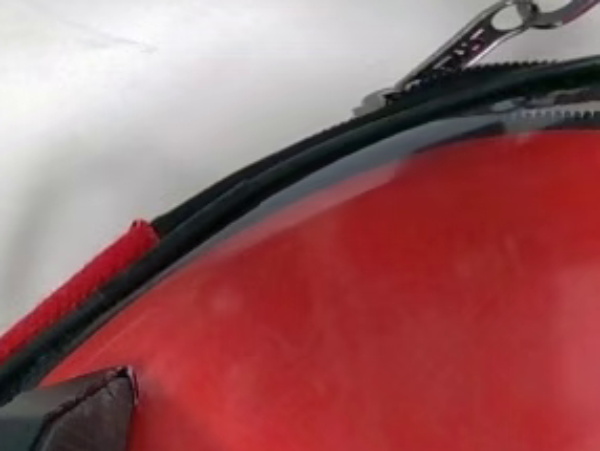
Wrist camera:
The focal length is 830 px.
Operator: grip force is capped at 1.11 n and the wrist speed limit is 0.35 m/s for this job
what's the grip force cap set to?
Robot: 1.11 n
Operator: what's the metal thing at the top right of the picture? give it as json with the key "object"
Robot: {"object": "zipper pull"}
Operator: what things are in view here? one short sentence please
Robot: there's a shiny red item with black edging, a zipper with a metal pull, a bit of red fabric, and a dark piece in the corner, all against a pale background.
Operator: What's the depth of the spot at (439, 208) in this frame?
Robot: 118 mm or so.
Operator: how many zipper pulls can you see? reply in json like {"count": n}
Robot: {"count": 1}
